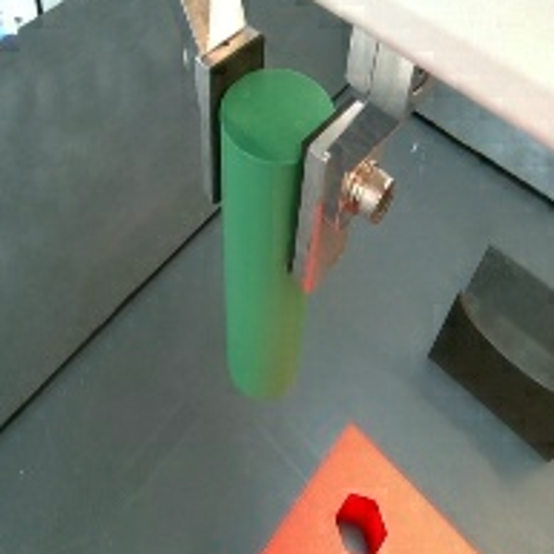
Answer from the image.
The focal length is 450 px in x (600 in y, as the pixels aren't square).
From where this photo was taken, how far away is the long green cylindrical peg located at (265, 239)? The long green cylindrical peg located at (265, 239) is at a depth of 14.3 centimetres.
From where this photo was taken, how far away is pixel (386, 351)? Pixel (386, 351) is at a depth of 43.8 centimetres.
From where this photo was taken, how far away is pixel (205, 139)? Pixel (205, 139) is at a depth of 14.4 centimetres.
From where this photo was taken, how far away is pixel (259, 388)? Pixel (259, 388) is at a depth of 19.9 centimetres.
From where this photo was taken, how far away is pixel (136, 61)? Pixel (136, 61) is at a depth of 44.4 centimetres.
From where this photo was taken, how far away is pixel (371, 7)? Pixel (371, 7) is at a depth of 7.8 centimetres.
